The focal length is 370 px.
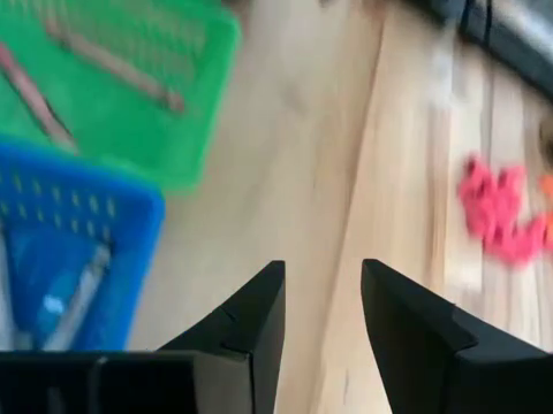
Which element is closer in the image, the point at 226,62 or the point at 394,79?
the point at 226,62

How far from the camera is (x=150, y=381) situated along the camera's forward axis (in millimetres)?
35

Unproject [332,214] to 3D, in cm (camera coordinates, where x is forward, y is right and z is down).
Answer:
(25.9, 3.9, 0.5)

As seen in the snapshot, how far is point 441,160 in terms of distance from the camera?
33.5cm

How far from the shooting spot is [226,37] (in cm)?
20.6

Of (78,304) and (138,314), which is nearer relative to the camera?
(78,304)

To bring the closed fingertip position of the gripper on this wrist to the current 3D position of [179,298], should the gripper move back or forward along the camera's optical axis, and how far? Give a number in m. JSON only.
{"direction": "forward", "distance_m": 0.088}

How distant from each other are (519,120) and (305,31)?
28.7 cm

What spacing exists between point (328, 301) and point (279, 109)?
0.141 meters

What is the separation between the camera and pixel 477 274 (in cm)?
30.0

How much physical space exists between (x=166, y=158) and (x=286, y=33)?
0.527 feet

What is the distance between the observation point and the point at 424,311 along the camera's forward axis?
0.071 m

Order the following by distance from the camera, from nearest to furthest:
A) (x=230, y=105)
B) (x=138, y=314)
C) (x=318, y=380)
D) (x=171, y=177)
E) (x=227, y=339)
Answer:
1. (x=227, y=339)
2. (x=171, y=177)
3. (x=138, y=314)
4. (x=318, y=380)
5. (x=230, y=105)

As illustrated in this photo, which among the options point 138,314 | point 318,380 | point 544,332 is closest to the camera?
point 138,314

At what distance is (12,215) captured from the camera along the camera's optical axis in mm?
170

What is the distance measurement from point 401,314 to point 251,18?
0.928 feet

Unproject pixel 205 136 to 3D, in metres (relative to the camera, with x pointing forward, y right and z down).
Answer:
(0.173, -0.032, -0.032)

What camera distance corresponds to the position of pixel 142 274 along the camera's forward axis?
0.139 m

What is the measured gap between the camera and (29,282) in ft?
0.557

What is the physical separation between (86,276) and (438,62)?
391 mm

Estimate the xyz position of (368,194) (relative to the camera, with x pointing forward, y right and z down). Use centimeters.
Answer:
(28.0, 7.0, -0.9)

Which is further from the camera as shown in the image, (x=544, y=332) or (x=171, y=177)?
(x=544, y=332)

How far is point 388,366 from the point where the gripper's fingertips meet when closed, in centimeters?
3.2

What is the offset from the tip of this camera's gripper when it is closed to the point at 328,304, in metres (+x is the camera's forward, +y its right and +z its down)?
(0.123, 0.018, 0.042)

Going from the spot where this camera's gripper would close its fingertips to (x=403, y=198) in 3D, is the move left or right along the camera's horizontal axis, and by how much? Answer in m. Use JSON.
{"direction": "right", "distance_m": 0.087}

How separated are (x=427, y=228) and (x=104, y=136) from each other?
0.785 ft

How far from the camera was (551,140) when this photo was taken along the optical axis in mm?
415
